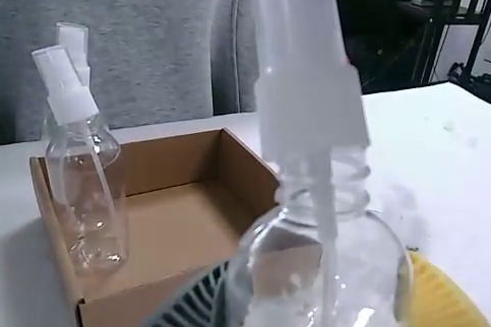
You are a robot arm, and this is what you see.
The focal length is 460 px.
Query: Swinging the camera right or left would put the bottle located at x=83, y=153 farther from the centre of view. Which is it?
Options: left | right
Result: right
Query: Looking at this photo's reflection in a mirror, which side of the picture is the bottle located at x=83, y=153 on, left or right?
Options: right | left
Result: right
